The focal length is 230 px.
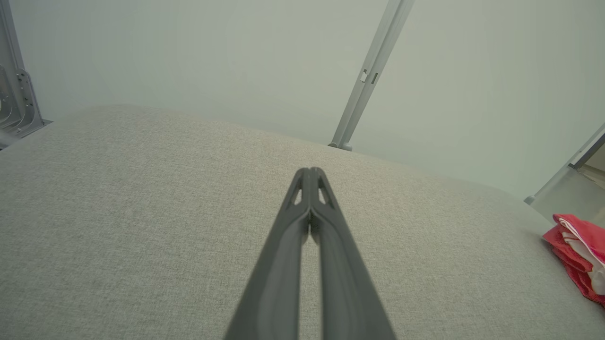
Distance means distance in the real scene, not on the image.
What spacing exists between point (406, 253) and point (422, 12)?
2.175 ft

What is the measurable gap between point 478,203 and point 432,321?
0.354 meters

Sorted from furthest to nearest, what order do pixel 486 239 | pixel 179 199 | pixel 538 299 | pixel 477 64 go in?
pixel 477 64 > pixel 486 239 > pixel 538 299 > pixel 179 199

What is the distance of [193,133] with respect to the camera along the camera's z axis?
38.6 cm

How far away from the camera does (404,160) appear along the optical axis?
0.899m

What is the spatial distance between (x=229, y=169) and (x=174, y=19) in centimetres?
52.8

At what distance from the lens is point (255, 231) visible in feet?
0.845

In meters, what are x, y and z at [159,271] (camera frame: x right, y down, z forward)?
(-0.125, 0.096, 0.198)

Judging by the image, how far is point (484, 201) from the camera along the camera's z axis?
507mm

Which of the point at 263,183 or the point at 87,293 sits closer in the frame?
the point at 87,293

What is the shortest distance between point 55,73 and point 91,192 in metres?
0.713

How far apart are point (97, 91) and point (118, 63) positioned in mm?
124

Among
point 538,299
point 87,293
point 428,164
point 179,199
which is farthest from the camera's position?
point 428,164

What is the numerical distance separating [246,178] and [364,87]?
56.4 cm

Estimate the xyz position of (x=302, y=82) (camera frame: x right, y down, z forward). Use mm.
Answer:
(-1, -244, 708)

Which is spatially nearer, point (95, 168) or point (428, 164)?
point (95, 168)

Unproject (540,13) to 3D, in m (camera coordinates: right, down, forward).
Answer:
(0.698, -0.436, 0.631)

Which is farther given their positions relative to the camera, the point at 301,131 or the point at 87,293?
the point at 301,131

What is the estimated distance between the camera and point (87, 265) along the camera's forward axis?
0.608ft

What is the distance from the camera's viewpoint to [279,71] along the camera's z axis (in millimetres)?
686

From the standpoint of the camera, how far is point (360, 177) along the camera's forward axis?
0.417 m

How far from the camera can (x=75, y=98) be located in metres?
0.688

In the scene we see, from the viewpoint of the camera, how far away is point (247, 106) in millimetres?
739
